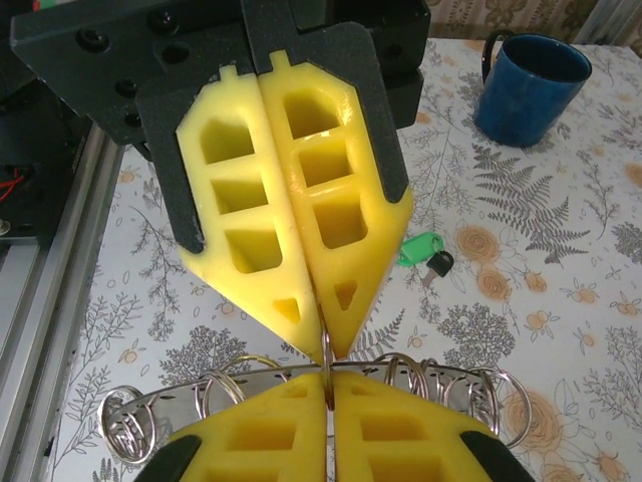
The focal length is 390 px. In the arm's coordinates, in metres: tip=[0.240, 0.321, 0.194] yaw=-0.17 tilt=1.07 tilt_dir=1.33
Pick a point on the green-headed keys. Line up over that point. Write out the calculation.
Green-headed keys: at (416, 249)
Going straight down, the gripper lands at: (291, 472)
Gap right in the image ~ 0.102 m
Gap up in the image ~ 0.165 m
Image right, in the arm's axes = (cos(yaw), sin(yaw)) = (cos(-0.17), sin(-0.17)) = (0.986, -0.169)
Image up, in the arm's axes = (-sin(yaw), cos(yaw)) = (0.169, 0.986)
Move = gap right * image right + gap up * image up = 0.102 * (0.986, -0.169) + 0.165 * (0.169, 0.986) = (0.128, 0.145) m
New position = tip + move = (0.240, 0.321) + (0.128, 0.145) = (0.368, 0.466) m
Length of the move = sqrt(0.128**2 + 0.145**2) = 0.193 m
Lined up to begin with (within 0.02 m)? 0.193 >= 0.02, so no
